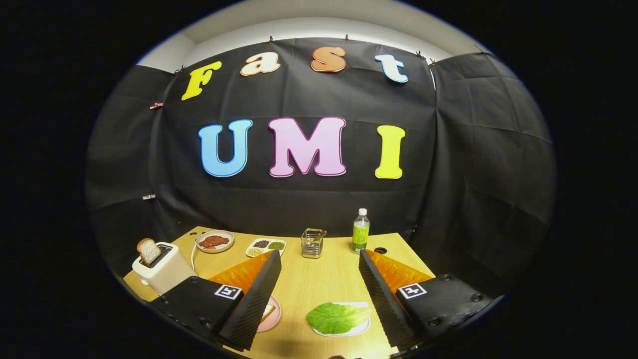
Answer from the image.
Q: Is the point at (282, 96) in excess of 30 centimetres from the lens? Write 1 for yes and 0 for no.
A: 1
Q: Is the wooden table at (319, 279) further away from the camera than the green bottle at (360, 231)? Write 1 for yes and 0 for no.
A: 0
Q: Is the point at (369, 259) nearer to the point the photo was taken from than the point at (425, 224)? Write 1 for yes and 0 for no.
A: 1
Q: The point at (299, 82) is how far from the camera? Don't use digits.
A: sixty-nine centimetres
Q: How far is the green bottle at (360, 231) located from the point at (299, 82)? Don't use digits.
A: eighty-seven centimetres
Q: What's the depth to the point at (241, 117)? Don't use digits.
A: seventy centimetres
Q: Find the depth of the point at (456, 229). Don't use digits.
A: sixty-eight centimetres
